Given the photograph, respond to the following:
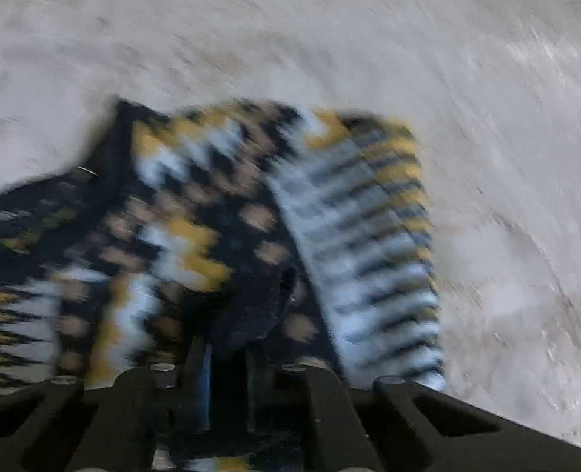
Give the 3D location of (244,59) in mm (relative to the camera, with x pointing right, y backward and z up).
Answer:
(-25, -245, 102)

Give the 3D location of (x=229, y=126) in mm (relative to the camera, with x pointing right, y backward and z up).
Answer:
(-29, -217, 54)

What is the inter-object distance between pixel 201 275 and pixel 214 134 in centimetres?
7.3

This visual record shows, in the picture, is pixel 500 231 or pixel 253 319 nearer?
pixel 253 319

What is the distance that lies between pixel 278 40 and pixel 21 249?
19.8 cm

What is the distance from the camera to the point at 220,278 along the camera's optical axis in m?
0.188

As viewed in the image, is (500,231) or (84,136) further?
(84,136)

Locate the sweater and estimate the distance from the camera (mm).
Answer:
(160, 245), 203 mm

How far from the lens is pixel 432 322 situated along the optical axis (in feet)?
0.506

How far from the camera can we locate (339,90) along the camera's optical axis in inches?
8.47

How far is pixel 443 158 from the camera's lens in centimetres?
18.7

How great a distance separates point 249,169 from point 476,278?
4.34 inches

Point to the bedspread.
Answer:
[493, 88]

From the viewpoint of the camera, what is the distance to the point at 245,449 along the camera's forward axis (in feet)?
0.437

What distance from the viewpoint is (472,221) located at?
17.4 cm

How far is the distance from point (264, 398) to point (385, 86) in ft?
0.540

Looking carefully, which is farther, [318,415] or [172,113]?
[172,113]

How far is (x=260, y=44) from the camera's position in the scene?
0.248 meters

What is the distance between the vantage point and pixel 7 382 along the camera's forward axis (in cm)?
19.1
